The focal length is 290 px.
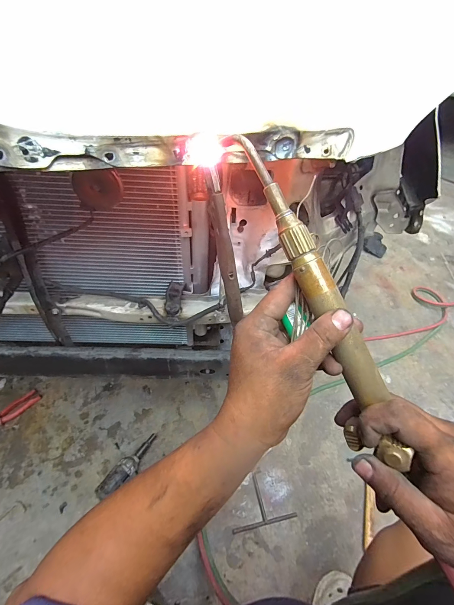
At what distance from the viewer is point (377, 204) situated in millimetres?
663

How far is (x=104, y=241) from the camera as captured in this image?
56.4cm

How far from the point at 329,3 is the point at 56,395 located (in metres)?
1.45

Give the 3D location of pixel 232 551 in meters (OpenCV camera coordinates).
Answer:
(0.015, 0.638, 0.737)

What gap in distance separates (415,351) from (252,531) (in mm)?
907

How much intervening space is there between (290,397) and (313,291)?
0.09 meters

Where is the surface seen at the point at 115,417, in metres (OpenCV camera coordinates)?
(-0.360, 0.374, 0.934)

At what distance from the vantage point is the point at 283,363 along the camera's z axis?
0.22 m

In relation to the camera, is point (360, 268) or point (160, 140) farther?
point (360, 268)

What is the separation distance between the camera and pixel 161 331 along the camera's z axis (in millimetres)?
774

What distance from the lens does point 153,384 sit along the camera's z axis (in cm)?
100.8

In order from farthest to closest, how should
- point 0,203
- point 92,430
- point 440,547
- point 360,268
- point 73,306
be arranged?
point 360,268 → point 92,430 → point 73,306 → point 0,203 → point 440,547

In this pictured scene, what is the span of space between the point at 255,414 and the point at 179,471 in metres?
0.08

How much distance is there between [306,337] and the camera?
0.749ft

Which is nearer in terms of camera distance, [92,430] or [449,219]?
[92,430]

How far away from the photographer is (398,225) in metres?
0.70

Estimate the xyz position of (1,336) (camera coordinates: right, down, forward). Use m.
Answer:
(-0.580, 0.089, 0.742)

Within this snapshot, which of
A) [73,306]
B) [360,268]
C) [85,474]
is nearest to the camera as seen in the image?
[73,306]

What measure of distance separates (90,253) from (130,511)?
474mm

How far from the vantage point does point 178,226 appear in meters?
0.54

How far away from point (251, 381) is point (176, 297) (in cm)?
40.1

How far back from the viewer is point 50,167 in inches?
11.29

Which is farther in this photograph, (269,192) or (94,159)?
(94,159)
